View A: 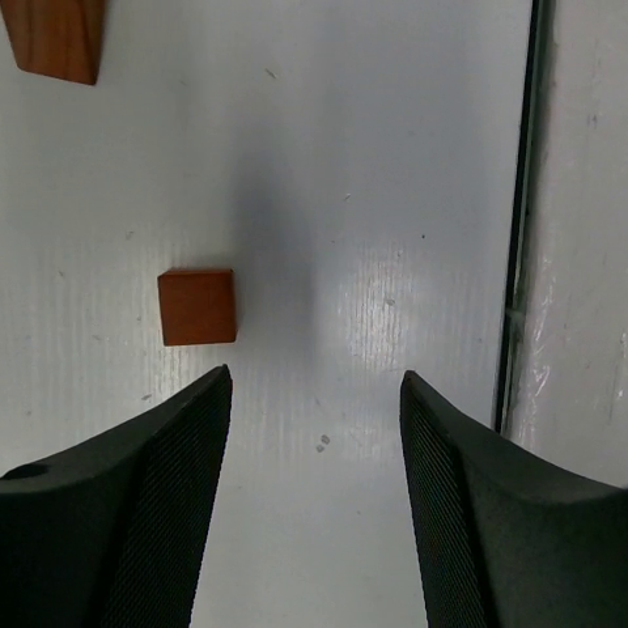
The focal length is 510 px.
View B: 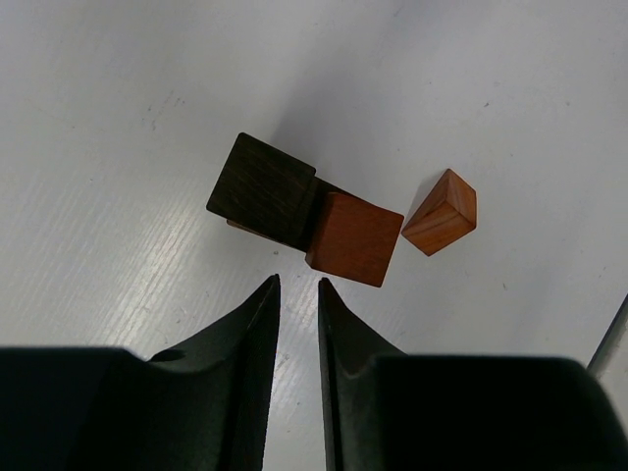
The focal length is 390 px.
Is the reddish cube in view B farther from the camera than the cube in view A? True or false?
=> False.
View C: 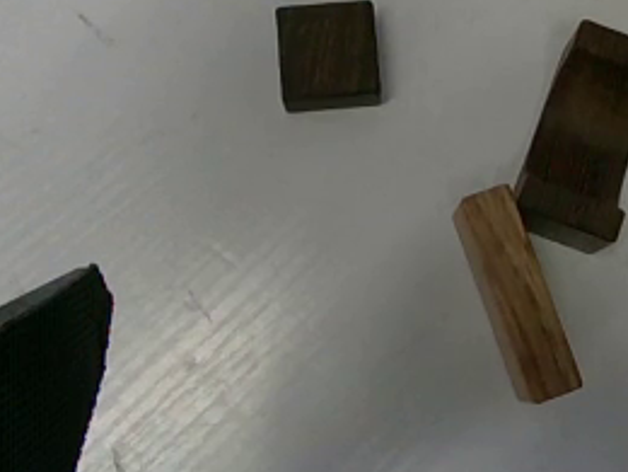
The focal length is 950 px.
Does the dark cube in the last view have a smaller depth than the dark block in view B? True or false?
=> False.
